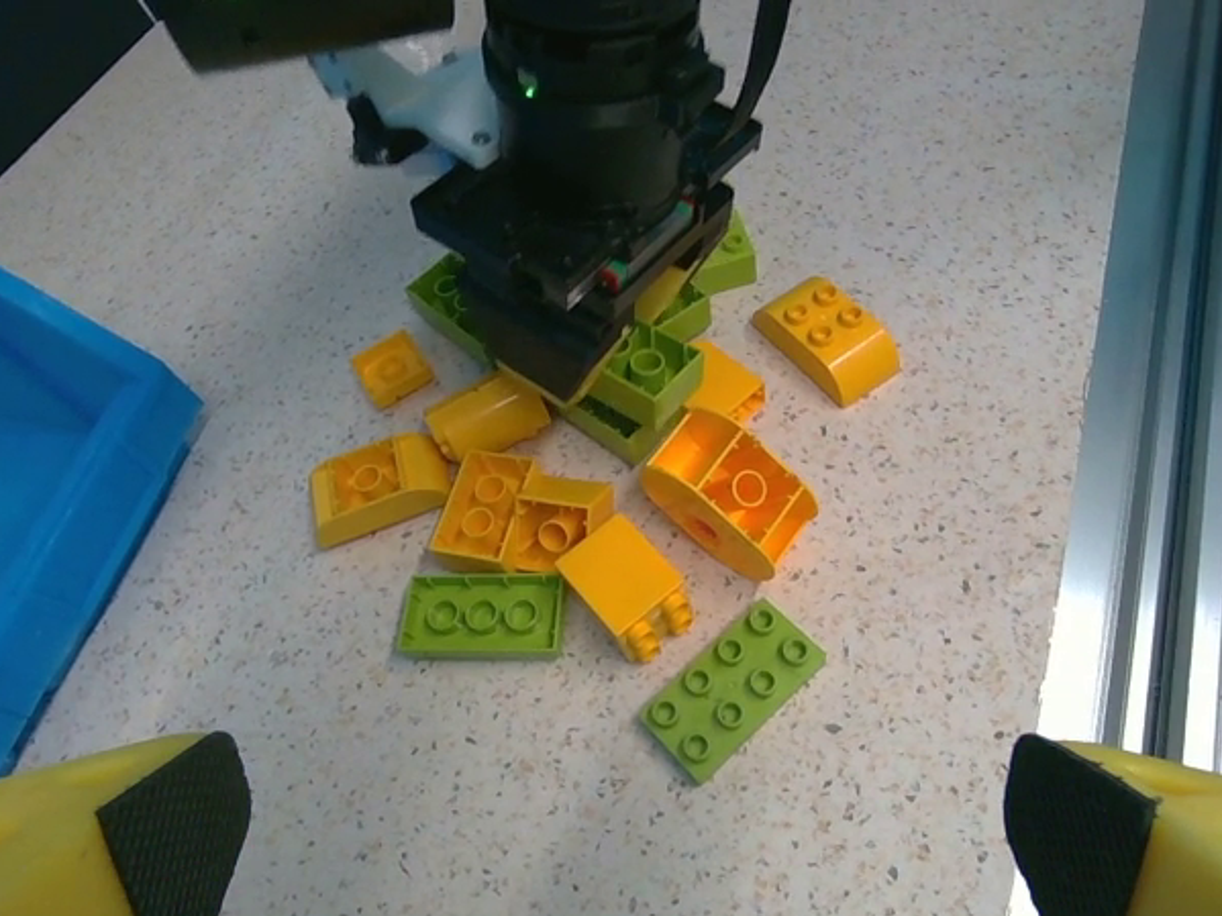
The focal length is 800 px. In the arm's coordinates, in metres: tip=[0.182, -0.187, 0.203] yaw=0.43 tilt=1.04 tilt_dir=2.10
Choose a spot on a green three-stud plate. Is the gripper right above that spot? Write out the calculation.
Green three-stud plate: at (480, 615)
Spot straight below the gripper: (729, 906)
Error right in the picture ~ -0.091 m
Error up in the picture ~ 0.102 m
Picture right, in the arm's axes = (cos(yaw), sin(yaw)) = (cos(0.43), sin(0.43)) = (0.909, 0.417)
Picture up, in the arm's axes = (-sin(yaw), cos(yaw)) = (-0.417, 0.909)
Move = error right * picture right + error up * picture up = -0.091 * (0.909, 0.417) + 0.102 * (-0.417, 0.909) = (-0.125, 0.055) m
Target = tip + move = (0.182, -0.187) + (-0.125, 0.055) = (0.057, -0.132) m
Distance to move = sqrt((-0.125)**2 + 0.055**2) = 0.137 m
Lined up (within 0.02 m)? 0.137 >= 0.02, so no
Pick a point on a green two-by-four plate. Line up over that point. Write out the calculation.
Green two-by-four plate: at (733, 690)
Spot straight below the gripper: (729, 906)
Error right in the picture ~ 0.006 m
Error up in the picture ~ 0.068 m
Picture right, in the arm's axes = (cos(yaw), sin(yaw)) = (cos(0.43), sin(0.43)) = (0.909, 0.417)
Picture up, in the arm's axes = (-sin(yaw), cos(yaw)) = (-0.417, 0.909)
Move = error right * picture right + error up * picture up = 0.006 * (0.909, 0.417) + 0.068 * (-0.417, 0.909) = (-0.023, 0.064) m
Target = tip + move = (0.182, -0.187) + (-0.023, 0.064) = (0.159, -0.123) m
Distance to move = sqrt((-0.023)**2 + 0.064**2) = 0.068 m
Lined up before moving (within 0.02 m)? 0.068 >= 0.02, so no
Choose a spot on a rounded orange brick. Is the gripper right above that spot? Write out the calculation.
Rounded orange brick: at (829, 337)
Spot straight below the gripper: (729, 906)
Error right in the picture ~ 0.057 m
Error up in the picture ~ 0.210 m
Picture right, in the arm's axes = (cos(yaw), sin(yaw)) = (cos(0.43), sin(0.43)) = (0.909, 0.417)
Picture up, in the arm's axes = (-sin(yaw), cos(yaw)) = (-0.417, 0.909)
Move = error right * picture right + error up * picture up = 0.057 * (0.909, 0.417) + 0.210 * (-0.417, 0.909) = (-0.036, 0.215) m
Target = tip + move = (0.182, -0.187) + (-0.036, 0.215) = (0.146, 0.028) m
Distance to move = sqrt((-0.036)**2 + 0.215**2) = 0.218 m
Lined up (within 0.02 m)? 0.218 >= 0.02, so no
